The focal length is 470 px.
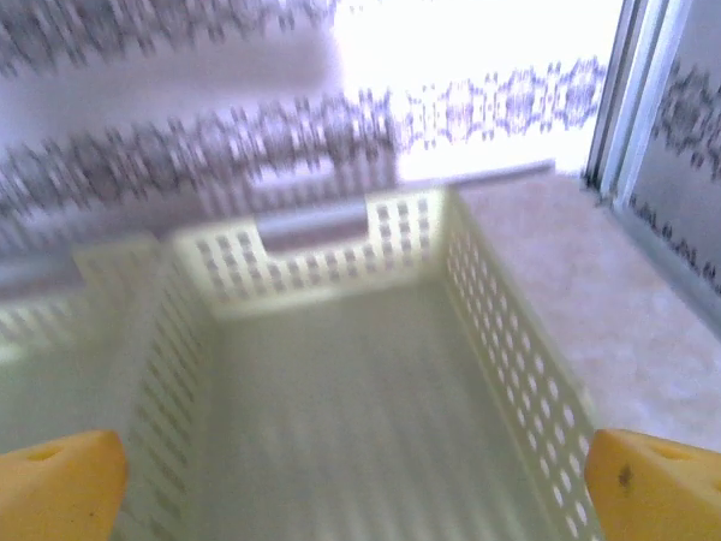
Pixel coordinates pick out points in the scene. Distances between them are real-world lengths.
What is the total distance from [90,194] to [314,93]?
245mm

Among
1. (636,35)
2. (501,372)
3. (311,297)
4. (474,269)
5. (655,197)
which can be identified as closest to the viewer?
(501,372)

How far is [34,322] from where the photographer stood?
359mm

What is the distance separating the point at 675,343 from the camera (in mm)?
316

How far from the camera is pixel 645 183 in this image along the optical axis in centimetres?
47.5

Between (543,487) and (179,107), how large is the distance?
16.20 inches

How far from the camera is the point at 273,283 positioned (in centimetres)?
36.6

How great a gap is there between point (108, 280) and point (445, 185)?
10.15 inches

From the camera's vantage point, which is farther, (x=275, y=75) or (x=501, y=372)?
(x=275, y=75)

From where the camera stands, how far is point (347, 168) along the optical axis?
487 mm

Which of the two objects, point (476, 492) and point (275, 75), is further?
point (275, 75)

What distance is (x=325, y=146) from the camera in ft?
1.53

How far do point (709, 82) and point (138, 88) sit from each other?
47.5 centimetres

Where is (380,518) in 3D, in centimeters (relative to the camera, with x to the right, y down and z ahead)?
(1.0, 13.2, 24.9)

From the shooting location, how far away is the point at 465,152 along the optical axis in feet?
1.61

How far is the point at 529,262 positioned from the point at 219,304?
0.830 feet

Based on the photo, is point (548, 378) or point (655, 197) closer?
point (548, 378)

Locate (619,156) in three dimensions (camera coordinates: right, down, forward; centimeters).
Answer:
(26.3, -11.5, 48.2)

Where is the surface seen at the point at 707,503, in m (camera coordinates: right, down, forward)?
(0.048, 0.032, 0.065)

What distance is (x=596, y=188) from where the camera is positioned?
0.51 meters

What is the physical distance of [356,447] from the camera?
28.0 cm

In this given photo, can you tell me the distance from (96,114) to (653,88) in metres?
0.51

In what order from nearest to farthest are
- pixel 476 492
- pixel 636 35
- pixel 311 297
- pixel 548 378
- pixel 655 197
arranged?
pixel 548 378, pixel 476 492, pixel 311 297, pixel 636 35, pixel 655 197
